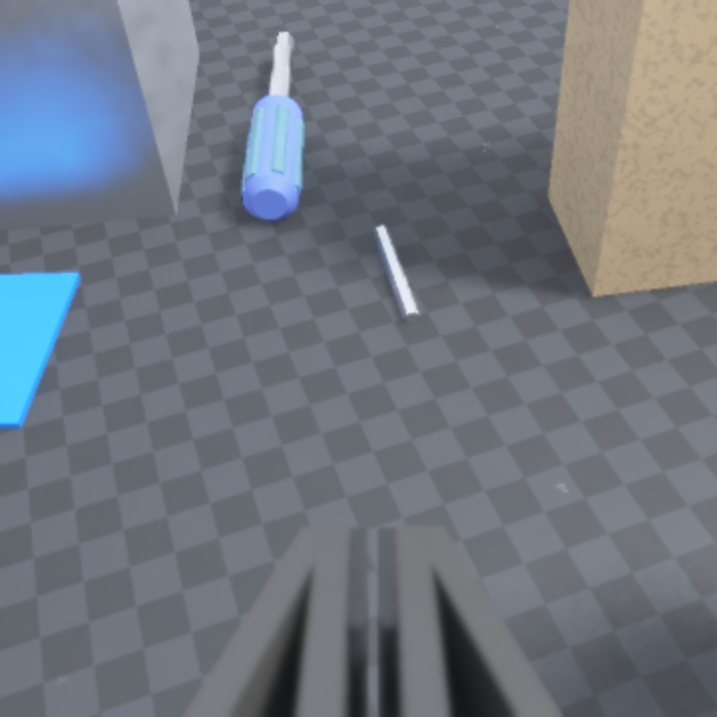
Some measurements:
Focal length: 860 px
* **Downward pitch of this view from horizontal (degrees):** 46°
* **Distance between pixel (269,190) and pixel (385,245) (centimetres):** 4.0 centimeters
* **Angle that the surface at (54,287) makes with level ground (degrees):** 0°
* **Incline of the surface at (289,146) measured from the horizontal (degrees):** 50°
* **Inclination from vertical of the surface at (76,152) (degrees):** 0°
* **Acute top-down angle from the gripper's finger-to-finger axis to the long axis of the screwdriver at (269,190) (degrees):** 88°
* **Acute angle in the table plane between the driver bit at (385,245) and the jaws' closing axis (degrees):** 78°
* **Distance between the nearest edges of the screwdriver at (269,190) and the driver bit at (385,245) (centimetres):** 2.6 centimeters
